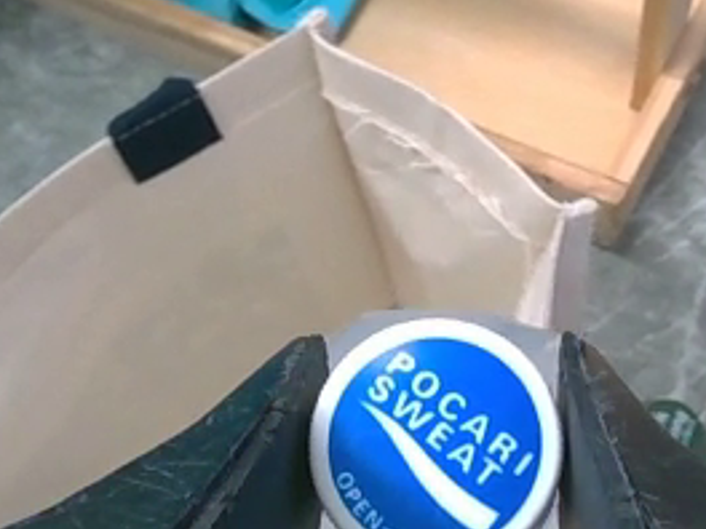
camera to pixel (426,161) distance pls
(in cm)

41.0 cm.

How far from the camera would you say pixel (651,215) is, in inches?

24.9 in.

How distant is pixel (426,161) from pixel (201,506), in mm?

329 mm.

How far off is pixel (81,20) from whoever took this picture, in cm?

76.1 cm.

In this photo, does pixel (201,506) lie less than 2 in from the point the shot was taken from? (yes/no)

No.

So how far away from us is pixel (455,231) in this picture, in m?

0.423 m.

